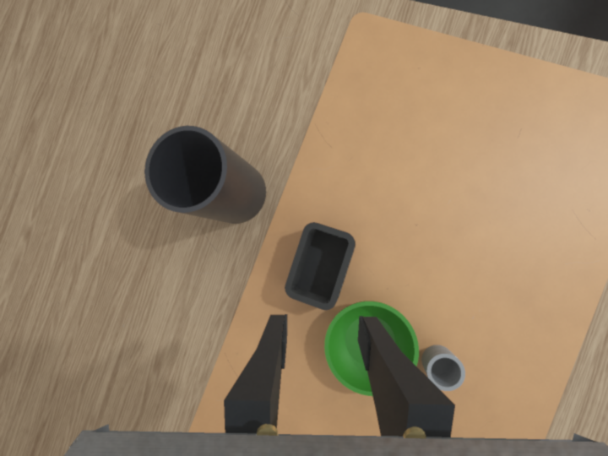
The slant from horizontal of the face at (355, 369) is 47°.
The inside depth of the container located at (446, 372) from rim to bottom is 3.5 cm.
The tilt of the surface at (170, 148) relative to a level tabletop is 90°.
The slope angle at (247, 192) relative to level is 90°.
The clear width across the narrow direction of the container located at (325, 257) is 4.3 cm.
